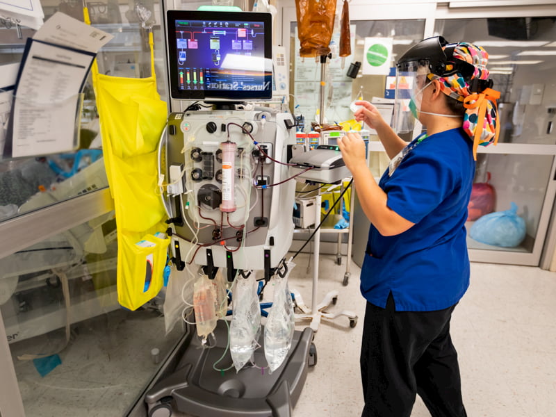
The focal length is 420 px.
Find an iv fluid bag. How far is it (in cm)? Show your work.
Location: (279, 322)
Opposite edges: (274, 370), (288, 262)
Apparent size = sqrt((288 - 274)^2 + (370 - 262)^2) = 109 px
Actual size: about 43.7 cm
Distance from the camera = focal length * actual size / apparent size = 420 * 43.7 / 109 = 168.4 cm
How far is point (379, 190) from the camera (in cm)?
119.7
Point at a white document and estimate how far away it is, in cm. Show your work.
Location: (51, 87)
Opposite edges: (28, 156), (75, 19)
Apparent size = sqrt((75 - 28)^2 + (156 - 19)^2) = 145 px
Actual size: about 40.5 cm
Distance from the camera = focal length * actual size / apparent size = 420 * 40.5 / 145 = 117.3 cm
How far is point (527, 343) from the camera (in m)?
2.165
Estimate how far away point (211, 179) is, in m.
1.460
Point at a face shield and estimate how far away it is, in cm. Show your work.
Location: (409, 95)
Opposite edges: (402, 133), (415, 60)
Apparent size = sqrt((415 - 402)^2 + (133 - 60)^2) = 74 px
Actual size: about 23.8 cm
Distance from the camera = focal length * actual size / apparent size = 420 * 23.8 / 74 = 135.1 cm
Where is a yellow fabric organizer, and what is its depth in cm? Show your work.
Location: (134, 178)
Opposite edges: (86, 11), (142, 303)
Apparent size = sqrt((142 - 86)^2 + (303 - 11)^2) = 297 px
Actual size: about 100.4 cm
Distance from the camera = focal length * actual size / apparent size = 420 * 100.4 / 297 = 142.0 cm
